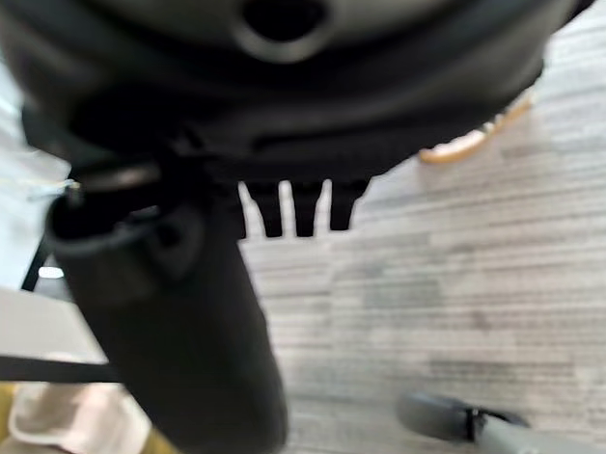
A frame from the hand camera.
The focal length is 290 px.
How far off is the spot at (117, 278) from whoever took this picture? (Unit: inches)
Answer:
~2.5 inches
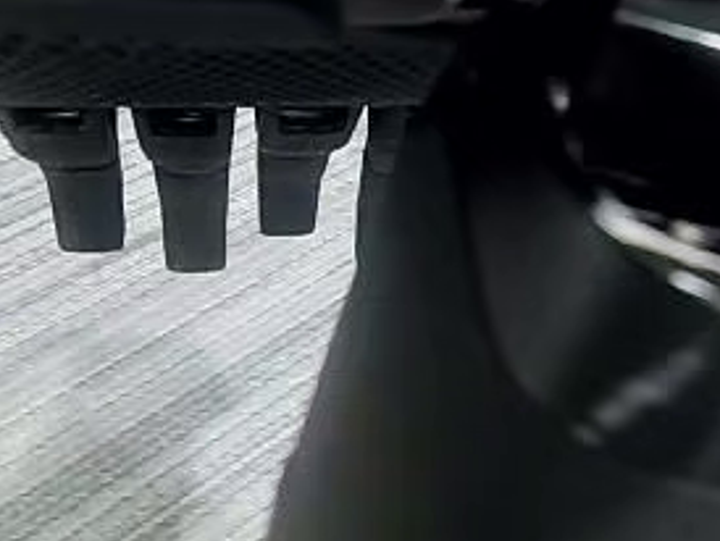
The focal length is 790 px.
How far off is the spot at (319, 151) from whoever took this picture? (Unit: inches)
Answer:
~5.0 inches
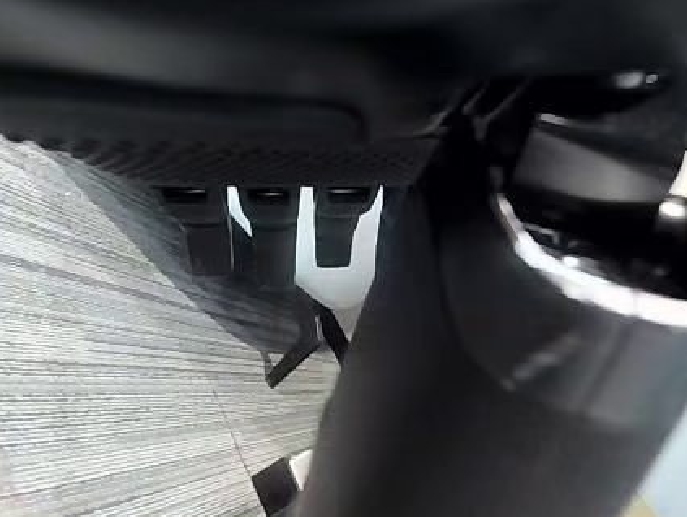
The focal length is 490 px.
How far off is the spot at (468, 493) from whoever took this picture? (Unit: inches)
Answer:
~3.0 inches
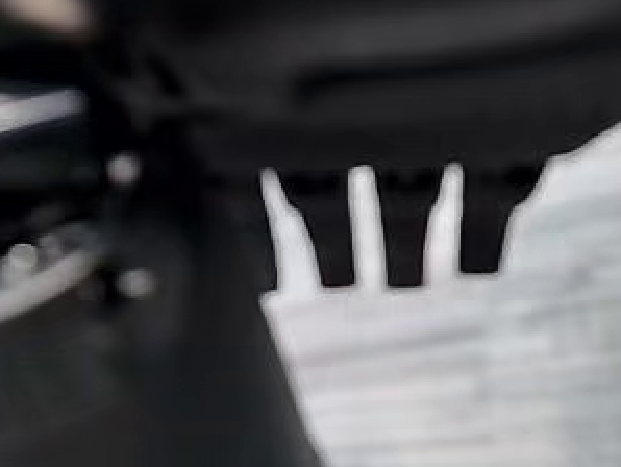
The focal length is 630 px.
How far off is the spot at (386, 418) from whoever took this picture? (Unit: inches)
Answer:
~27.5 inches
